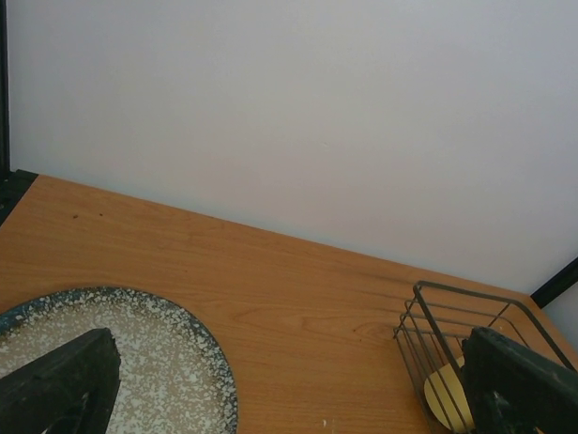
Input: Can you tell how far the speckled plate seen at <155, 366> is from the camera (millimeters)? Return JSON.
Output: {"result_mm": 397}
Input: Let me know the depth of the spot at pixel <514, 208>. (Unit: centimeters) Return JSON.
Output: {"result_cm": 75.0}
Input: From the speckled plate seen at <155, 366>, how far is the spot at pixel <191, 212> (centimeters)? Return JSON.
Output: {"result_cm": 29.6}
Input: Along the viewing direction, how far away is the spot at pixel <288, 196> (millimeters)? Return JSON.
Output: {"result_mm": 657}
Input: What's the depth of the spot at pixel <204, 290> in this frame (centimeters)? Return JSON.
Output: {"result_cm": 51.6}
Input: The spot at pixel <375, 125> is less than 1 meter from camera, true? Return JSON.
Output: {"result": true}
